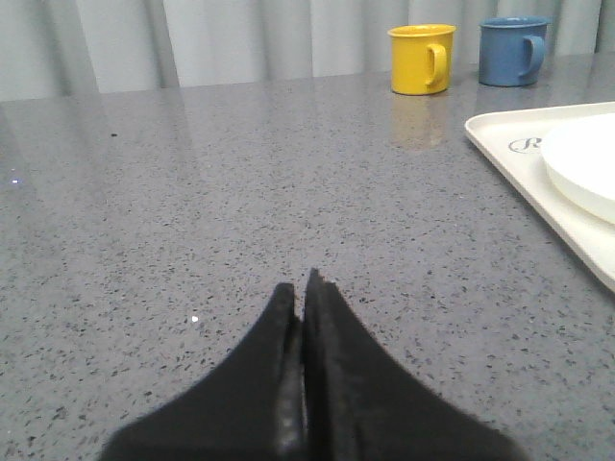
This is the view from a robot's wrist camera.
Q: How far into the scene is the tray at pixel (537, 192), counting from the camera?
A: Looks like 0.307 metres.
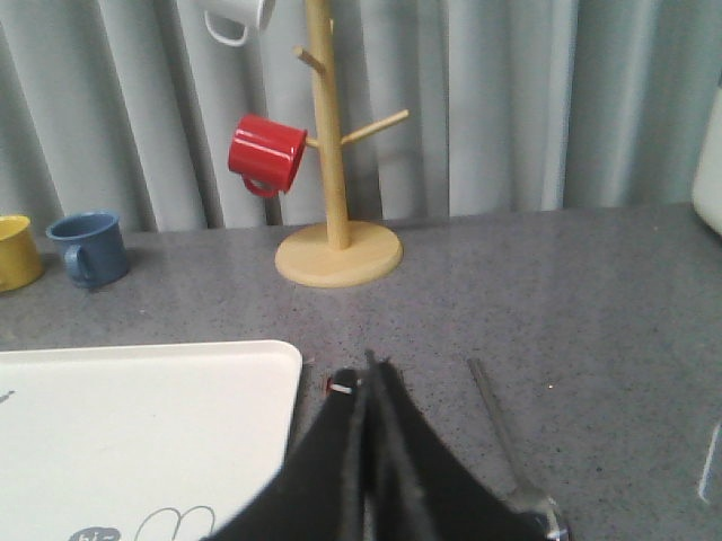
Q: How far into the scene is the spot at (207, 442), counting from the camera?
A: Looks like 0.409 metres.
